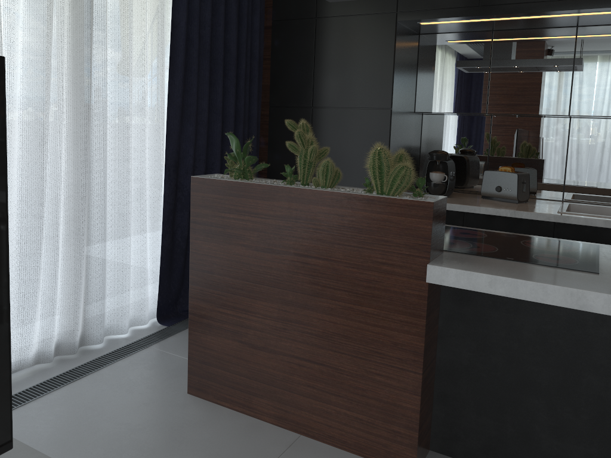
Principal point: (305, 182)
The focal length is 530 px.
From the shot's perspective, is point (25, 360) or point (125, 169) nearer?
point (25, 360)

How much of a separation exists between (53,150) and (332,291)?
1.49m

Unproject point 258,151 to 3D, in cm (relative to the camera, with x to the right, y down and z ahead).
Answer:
(-35, -23, 387)

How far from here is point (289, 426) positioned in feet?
6.79

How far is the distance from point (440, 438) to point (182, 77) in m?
2.25

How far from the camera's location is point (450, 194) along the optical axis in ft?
11.3

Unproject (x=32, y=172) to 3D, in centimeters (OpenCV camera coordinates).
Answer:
(-122, -4, 236)

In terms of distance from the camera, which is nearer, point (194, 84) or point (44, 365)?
point (44, 365)

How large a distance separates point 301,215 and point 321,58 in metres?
1.87

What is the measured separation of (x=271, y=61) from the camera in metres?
3.76

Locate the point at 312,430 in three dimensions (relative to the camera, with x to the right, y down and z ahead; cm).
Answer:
(3, 95, 202)

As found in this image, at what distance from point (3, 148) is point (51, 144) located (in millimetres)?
1706

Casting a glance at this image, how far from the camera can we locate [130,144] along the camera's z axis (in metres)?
2.80

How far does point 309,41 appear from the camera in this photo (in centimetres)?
360

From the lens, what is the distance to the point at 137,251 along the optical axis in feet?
9.79

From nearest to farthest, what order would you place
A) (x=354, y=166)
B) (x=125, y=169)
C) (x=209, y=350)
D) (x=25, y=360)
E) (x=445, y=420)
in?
1. (x=445, y=420)
2. (x=209, y=350)
3. (x=25, y=360)
4. (x=125, y=169)
5. (x=354, y=166)

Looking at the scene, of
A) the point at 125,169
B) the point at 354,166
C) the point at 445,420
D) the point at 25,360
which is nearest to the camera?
the point at 445,420

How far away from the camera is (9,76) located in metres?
2.24

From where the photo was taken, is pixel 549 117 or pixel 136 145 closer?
pixel 136 145

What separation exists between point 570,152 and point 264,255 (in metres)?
2.43

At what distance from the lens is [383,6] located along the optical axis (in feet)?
10.9

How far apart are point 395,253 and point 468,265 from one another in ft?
0.78

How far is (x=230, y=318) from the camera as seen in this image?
2.18 metres
